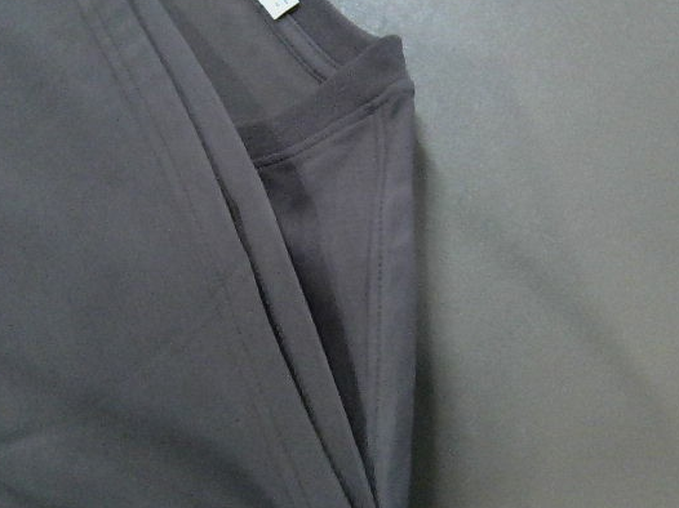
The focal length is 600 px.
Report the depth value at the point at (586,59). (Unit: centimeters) The point at (586,59) sits about 21.9 cm away.
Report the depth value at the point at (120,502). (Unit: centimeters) The point at (120,502) sits about 21.6 cm away.
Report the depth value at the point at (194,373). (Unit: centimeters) The point at (194,373) sits about 22.1 cm away.
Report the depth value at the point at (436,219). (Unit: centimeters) The point at (436,219) sits about 21.9 cm away.
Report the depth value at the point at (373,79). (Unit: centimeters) The point at (373,79) sits about 22.8 cm away.
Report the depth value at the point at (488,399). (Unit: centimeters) The point at (488,399) sits about 20.5 cm away.
